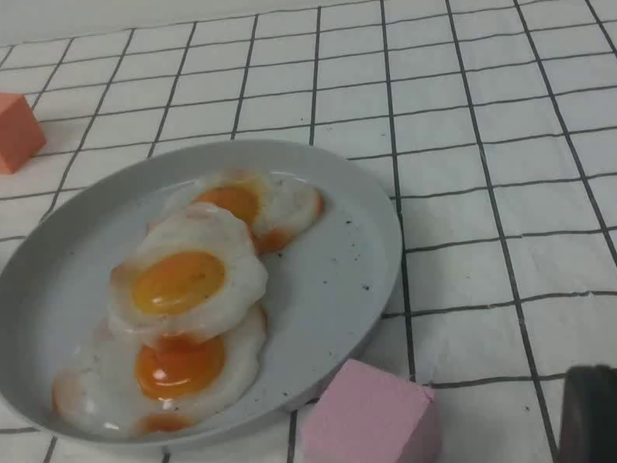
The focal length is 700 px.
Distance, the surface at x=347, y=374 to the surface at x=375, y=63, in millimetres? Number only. 284
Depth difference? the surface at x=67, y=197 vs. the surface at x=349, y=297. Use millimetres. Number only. 104
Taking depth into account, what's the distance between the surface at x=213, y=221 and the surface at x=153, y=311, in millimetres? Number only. 57
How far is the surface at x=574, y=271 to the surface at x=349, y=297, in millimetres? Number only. 103
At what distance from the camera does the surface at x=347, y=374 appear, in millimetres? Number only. 244
